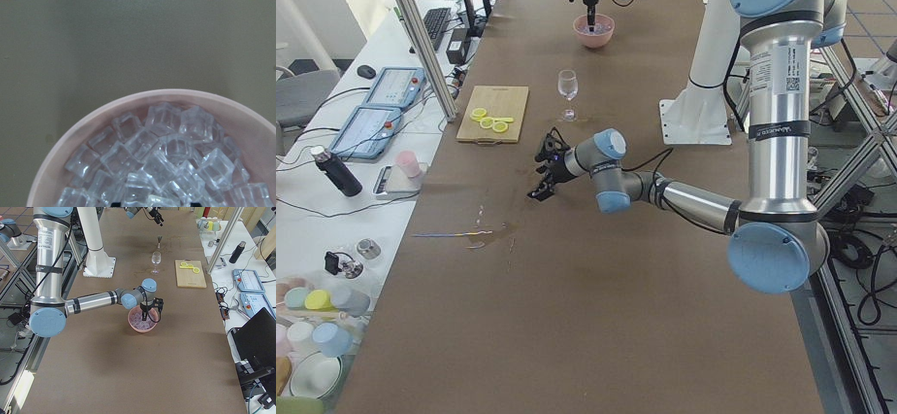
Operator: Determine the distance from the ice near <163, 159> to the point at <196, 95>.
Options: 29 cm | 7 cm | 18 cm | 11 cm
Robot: 7 cm
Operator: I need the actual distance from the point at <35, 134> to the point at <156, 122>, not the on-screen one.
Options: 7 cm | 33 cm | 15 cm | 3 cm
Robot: 15 cm
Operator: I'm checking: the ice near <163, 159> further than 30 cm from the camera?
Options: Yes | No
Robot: No
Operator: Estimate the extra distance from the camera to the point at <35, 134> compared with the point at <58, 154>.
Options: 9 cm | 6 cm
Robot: 9 cm
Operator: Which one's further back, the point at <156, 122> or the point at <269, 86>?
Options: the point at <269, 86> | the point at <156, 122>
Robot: the point at <269, 86>
